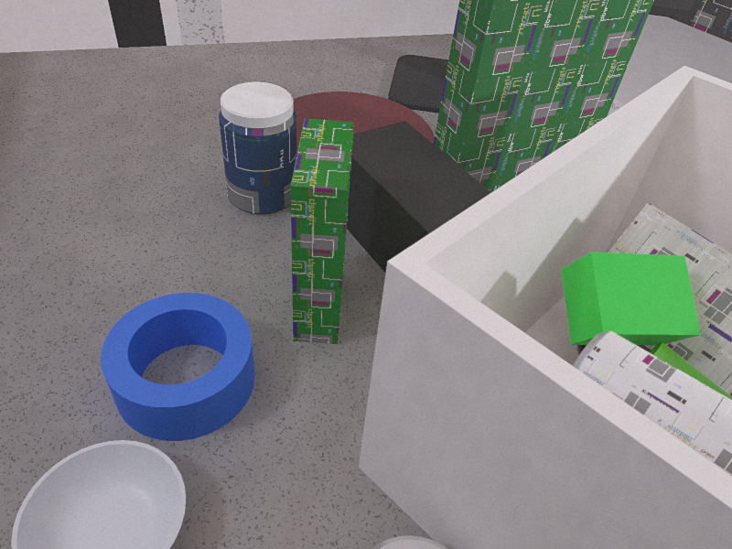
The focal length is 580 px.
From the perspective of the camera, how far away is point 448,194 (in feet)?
1.81

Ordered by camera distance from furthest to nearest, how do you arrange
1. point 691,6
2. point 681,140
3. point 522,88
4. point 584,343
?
point 691,6
point 522,88
point 681,140
point 584,343

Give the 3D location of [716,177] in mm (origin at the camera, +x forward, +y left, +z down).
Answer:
(517, -312, -86)

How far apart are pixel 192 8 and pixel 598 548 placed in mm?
1669

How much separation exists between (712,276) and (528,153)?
0.26m

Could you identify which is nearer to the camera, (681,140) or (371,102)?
(681,140)

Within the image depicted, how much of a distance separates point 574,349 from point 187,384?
1.149 feet

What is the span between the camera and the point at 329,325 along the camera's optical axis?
20.34 inches

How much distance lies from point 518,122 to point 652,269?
250mm

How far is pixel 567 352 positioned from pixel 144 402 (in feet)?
1.22

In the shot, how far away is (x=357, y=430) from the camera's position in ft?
1.56

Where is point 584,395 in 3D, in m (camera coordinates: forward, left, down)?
(0.248, -0.093, 0.052)

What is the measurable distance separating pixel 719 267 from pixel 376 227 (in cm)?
30.1

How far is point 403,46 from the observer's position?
3.342 feet

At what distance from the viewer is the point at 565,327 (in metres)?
0.57

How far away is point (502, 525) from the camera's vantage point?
33.9 cm

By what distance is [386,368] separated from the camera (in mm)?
350

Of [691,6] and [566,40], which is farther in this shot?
[691,6]

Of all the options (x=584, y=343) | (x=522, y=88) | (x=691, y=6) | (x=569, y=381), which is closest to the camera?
(x=569, y=381)

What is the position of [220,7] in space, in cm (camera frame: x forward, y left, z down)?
(160.5, 40.4, -73.8)

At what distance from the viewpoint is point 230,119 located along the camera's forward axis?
1.910ft

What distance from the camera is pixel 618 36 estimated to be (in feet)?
1.88

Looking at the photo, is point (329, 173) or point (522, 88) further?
point (522, 88)
